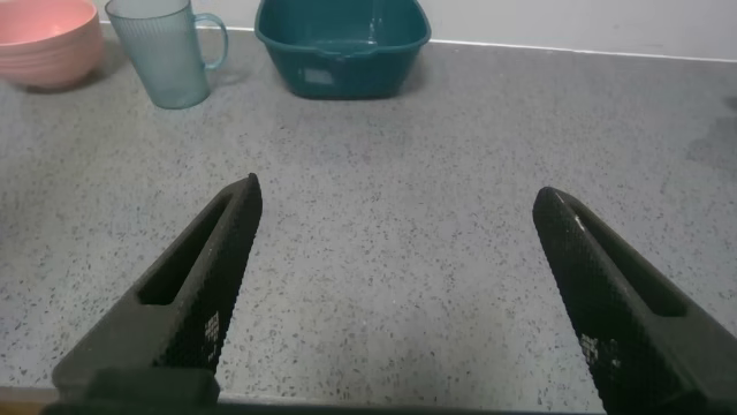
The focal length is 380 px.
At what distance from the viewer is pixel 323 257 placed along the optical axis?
1.034ft

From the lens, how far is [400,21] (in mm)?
523

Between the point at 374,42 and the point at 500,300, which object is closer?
the point at 500,300

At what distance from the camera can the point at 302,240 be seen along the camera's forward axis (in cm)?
32.7

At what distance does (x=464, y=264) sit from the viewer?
31.7cm

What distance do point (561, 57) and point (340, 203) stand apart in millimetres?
488

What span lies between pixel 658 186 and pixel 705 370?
1.385ft

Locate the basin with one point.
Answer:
[341, 47]

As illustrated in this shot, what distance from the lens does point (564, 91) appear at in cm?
52.6

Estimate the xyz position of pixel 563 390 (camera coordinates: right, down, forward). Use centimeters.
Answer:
(13.3, 12.0, 25.0)

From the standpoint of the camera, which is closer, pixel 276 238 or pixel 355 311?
pixel 355 311

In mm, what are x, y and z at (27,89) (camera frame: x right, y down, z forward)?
(-429, -154, 468)

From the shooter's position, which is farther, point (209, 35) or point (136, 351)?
point (209, 35)

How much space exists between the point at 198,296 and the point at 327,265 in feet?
0.762

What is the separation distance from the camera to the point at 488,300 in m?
0.294

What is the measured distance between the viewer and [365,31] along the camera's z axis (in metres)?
0.564

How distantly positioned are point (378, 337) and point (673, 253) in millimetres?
281

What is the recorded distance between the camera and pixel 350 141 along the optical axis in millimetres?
425
